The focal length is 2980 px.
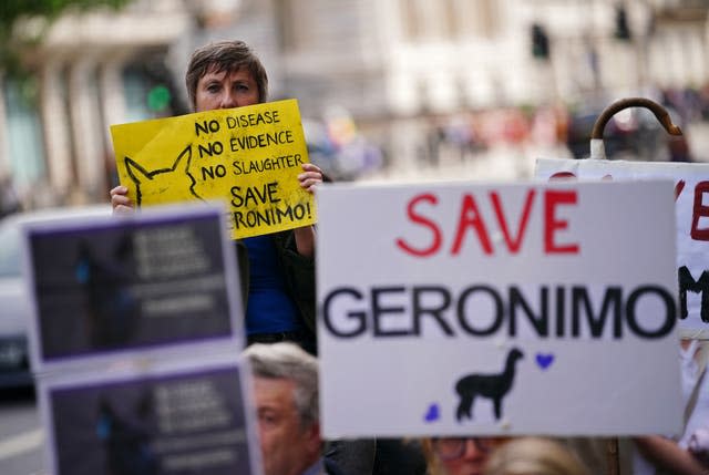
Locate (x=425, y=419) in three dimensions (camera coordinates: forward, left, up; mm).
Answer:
(6989, -168, -426)

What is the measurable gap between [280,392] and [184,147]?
5.36ft

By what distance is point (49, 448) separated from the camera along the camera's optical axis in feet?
21.4

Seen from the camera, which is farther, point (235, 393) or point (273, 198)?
point (273, 198)

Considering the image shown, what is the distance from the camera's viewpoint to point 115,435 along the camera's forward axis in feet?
21.3

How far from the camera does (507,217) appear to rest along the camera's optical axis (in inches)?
277

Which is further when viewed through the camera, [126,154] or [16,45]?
[16,45]

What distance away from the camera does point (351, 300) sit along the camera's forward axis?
6981mm

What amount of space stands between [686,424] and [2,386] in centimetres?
1468

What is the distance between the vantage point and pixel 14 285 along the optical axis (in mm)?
24173

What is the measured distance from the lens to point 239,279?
8592 mm

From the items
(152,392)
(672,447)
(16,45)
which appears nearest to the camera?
(152,392)

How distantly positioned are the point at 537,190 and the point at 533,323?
317 mm

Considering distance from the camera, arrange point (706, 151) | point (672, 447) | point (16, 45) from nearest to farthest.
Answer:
point (672, 447) → point (16, 45) → point (706, 151)

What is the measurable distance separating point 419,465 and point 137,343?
6.56ft

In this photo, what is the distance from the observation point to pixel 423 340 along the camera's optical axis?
7.02 m

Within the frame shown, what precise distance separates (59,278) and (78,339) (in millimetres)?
143

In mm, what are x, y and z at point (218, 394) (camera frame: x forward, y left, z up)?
(6503, 296, -343)

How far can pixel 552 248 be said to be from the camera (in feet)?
23.1

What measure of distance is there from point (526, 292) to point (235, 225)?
6.99 feet

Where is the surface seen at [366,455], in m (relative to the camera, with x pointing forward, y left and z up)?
(8.67, -0.03, -0.64)

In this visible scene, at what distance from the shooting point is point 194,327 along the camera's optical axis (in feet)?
21.4
